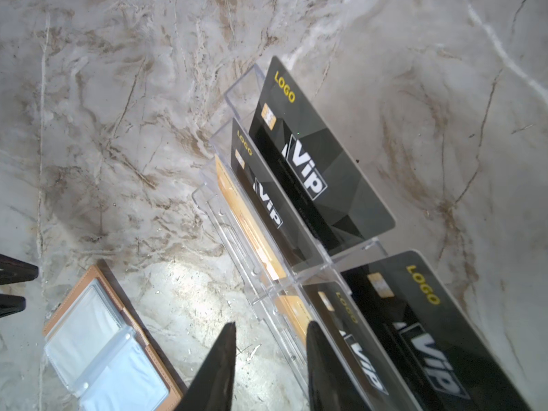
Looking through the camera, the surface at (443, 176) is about 18.1 centimeters away.
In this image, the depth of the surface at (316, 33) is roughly 21.2 centimeters.
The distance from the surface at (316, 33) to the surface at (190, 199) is 19.0 centimeters.
